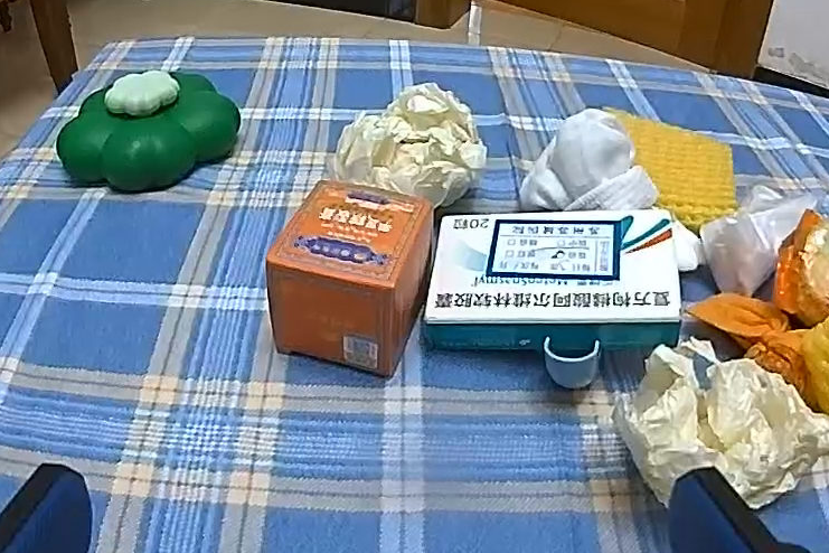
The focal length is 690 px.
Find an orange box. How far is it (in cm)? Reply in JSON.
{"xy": [351, 262], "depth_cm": 21.8}
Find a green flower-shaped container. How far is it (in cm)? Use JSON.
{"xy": [153, 150], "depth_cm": 31.1}
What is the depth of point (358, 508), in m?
0.201
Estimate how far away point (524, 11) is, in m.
2.058
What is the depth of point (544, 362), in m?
0.246
